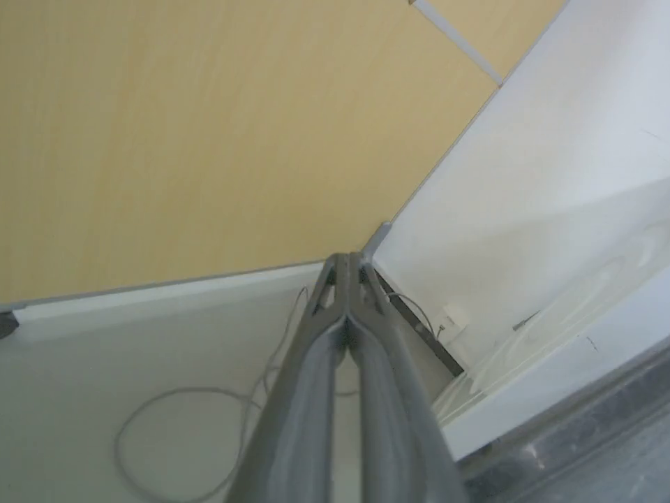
**Question:** In this image, which is closer: pixel x=51, y=393 or pixel x=654, y=137?
**Answer:** pixel x=51, y=393

**Question:** Compute the depth of pixel x=435, y=278 in camera coordinates. (Unit: m)
**Answer:** 1.15 metres

**Question:** Work out how far pixel x=567, y=241 is from the camera's viewpoint. (Unit: m)
**Answer:** 0.89 metres

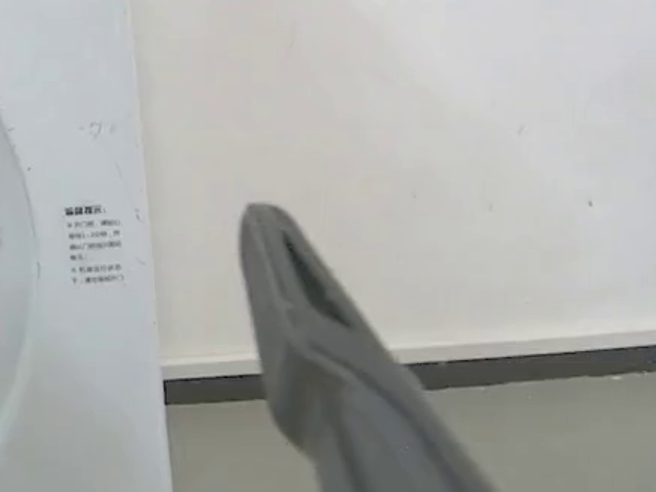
**Question:** Compute the depth of pixel x=449, y=72 in camera coordinates. (Unit: m)
**Answer:** 0.92 metres

**Question:** Work out how far pixel x=634, y=98 is from the camera's viewpoint. (Unit: m)
**Answer:** 1.00 metres

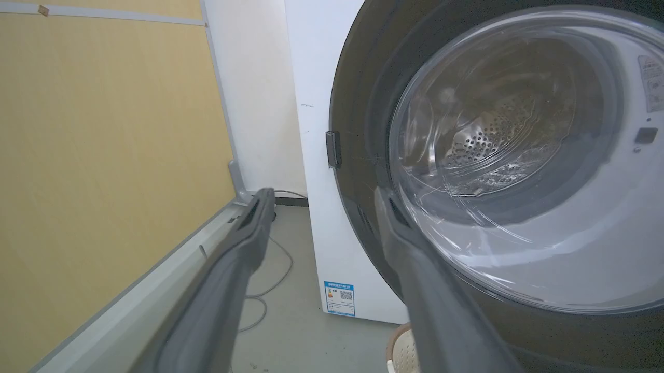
**Question:** Compute the depth of pixel x=520, y=44 in camera coordinates. (Unit: m)
**Answer:** 0.32 metres

**Question:** Work out how far pixel x=299, y=172 is from the camera's viewpoint. (Unit: m)
**Answer:** 1.10 metres

